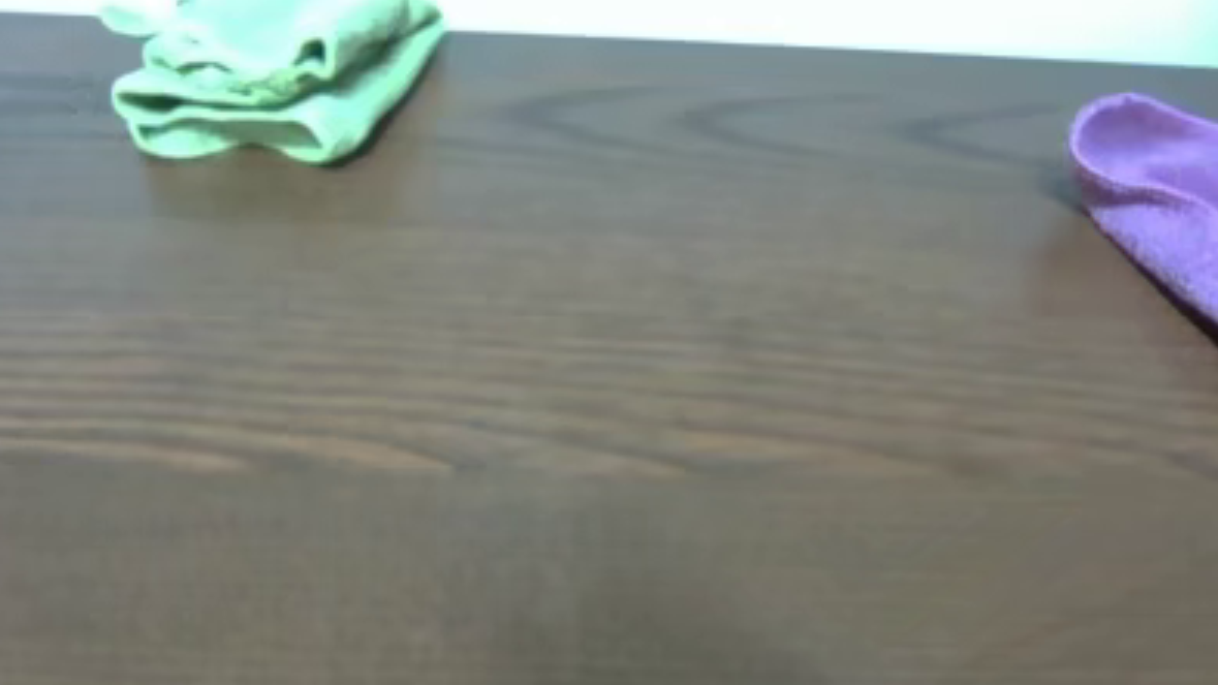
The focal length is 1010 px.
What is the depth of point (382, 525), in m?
0.301
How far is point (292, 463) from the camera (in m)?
0.316
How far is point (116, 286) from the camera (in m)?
0.376
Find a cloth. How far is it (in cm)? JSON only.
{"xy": [283, 57], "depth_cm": 42.8}
